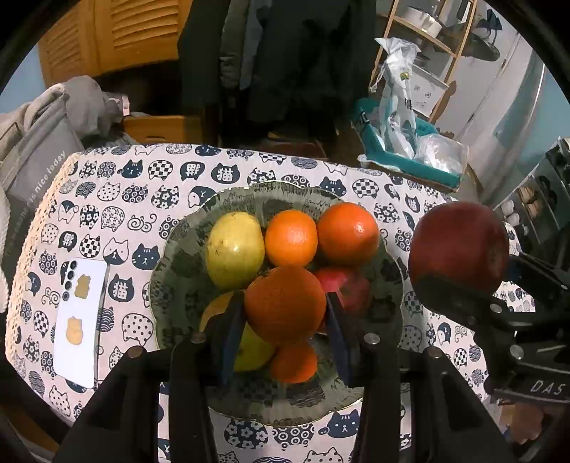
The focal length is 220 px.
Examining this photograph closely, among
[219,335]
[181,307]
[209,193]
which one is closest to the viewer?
[219,335]

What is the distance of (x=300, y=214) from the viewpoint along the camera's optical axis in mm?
217

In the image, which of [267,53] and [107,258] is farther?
[267,53]

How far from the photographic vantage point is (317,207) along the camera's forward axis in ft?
0.915

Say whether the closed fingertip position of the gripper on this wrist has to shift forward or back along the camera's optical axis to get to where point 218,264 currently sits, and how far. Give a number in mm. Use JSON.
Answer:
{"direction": "forward", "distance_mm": 58}

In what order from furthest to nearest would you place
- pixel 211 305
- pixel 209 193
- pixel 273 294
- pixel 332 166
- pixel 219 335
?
pixel 332 166, pixel 209 193, pixel 211 305, pixel 273 294, pixel 219 335

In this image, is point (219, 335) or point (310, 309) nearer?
point (219, 335)

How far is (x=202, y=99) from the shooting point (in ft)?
1.401

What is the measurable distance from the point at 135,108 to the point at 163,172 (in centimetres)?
63.8

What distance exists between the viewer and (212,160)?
0.285 meters

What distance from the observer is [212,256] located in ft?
0.625

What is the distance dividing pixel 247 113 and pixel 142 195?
319 mm

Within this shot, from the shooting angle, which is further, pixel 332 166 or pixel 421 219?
pixel 332 166

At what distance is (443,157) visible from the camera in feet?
1.569

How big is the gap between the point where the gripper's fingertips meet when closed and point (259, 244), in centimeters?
8.5

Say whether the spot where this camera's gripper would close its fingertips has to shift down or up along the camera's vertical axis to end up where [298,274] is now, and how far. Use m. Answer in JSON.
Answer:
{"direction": "up", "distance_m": 0.018}

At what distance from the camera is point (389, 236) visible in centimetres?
26.8

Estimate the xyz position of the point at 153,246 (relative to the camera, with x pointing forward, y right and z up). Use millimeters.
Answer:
(235, -160, -8)

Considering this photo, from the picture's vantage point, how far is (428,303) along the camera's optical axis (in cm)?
9.6

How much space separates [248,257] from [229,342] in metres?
0.119

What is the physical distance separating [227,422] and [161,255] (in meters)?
0.194

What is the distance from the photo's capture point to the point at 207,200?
0.263 meters

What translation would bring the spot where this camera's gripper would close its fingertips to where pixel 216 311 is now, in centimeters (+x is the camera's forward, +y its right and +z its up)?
(3.0, -5.3, -2.1)

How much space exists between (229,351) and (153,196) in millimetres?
259

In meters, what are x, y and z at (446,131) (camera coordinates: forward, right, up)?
(1.319, 1.407, 0.940)

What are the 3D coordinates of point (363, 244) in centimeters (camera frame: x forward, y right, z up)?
(19.3, 7.4, -0.3)

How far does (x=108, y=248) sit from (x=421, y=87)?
36.24 inches
